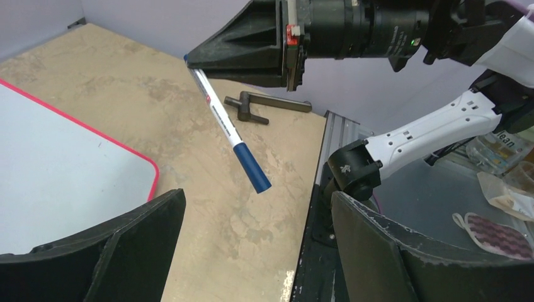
What is the distance that the fingertips are from the white marker?
1) 4.4 cm
2) 3.1 cm
3) 8.8 cm
4) 6.2 cm
=> 3
What is the distance that the fingertips are from the blue cap?
1) 10.3 cm
2) 2.7 cm
3) 5.2 cm
4) 20.3 cm
=> 3
